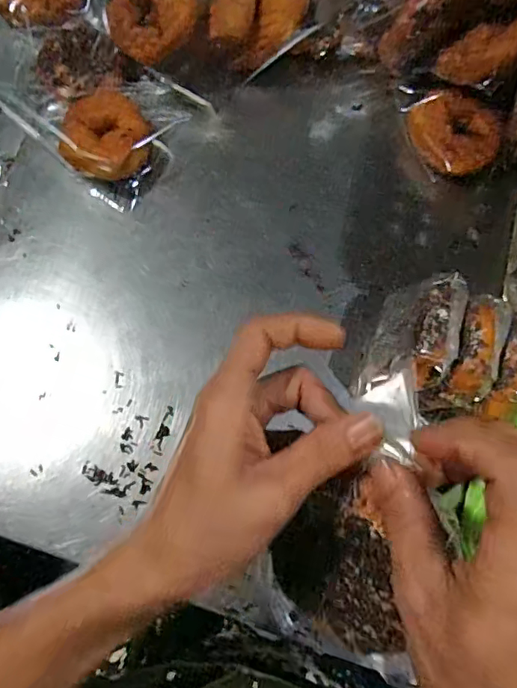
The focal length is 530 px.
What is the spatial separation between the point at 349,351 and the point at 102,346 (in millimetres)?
229

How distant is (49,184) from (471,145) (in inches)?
17.03

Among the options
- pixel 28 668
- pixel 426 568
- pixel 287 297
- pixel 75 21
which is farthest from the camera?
pixel 75 21

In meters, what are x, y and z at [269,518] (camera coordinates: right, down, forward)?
(0.005, 0.072, 0.220)

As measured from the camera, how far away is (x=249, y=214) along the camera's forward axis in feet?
1.78

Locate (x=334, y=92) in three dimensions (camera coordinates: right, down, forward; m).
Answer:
(0.083, -0.274, 0.573)

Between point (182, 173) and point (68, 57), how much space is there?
17.6cm

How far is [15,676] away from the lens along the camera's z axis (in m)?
0.24

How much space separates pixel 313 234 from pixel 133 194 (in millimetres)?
186

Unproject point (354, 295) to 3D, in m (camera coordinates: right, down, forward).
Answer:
(0.092, -0.047, 0.514)

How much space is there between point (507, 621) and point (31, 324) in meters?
0.44

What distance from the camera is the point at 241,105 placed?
572 millimetres

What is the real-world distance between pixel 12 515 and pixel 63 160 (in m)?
0.34

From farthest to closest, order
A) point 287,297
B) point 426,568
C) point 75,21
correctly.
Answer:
1. point 75,21
2. point 287,297
3. point 426,568

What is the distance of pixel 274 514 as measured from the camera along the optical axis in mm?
220

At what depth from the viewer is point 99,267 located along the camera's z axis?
1.679 feet

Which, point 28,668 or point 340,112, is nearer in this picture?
point 28,668

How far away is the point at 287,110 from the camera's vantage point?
580mm

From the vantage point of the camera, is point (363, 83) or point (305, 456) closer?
point (305, 456)

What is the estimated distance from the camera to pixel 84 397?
47.8 cm

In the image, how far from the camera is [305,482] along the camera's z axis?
0.22 m

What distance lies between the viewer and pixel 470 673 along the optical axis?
19.4 cm

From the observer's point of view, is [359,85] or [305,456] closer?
[305,456]
